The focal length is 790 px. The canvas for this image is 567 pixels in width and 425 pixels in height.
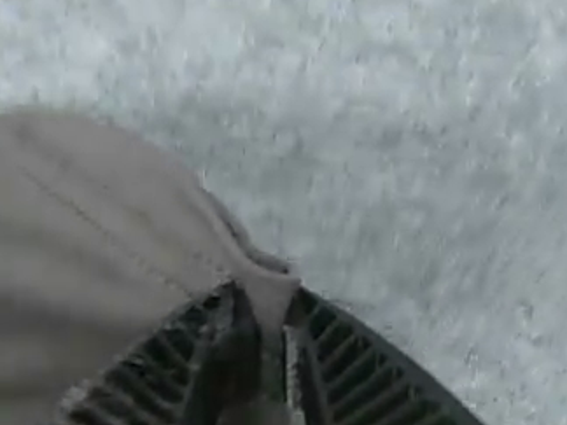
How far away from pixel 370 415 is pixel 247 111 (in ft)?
0.336

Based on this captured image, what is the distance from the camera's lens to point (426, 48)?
18.9cm

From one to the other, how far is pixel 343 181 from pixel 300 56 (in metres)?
0.032

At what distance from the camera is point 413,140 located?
0.191 metres

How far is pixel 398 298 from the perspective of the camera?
0.193m

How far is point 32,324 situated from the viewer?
17.3 centimetres

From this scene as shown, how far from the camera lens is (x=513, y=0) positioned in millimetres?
188

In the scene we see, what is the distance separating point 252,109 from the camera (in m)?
0.190

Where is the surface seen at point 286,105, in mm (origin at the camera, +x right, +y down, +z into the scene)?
(1, -26, 190)

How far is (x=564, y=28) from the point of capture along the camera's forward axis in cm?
18.9

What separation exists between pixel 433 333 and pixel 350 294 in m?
0.022

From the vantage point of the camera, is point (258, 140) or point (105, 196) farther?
point (258, 140)

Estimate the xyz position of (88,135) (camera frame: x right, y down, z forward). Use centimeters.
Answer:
(-4.1, -1.6, 17.0)

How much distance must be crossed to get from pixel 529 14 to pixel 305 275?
3.25 inches

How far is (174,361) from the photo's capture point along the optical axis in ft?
0.373

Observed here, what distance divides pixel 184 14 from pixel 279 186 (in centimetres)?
4.6

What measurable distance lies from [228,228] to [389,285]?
0.154 feet

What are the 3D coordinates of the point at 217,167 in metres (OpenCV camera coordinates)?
(-0.016, -0.011, 0.191)

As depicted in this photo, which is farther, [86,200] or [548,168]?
[548,168]

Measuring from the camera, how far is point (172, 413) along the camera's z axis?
102mm
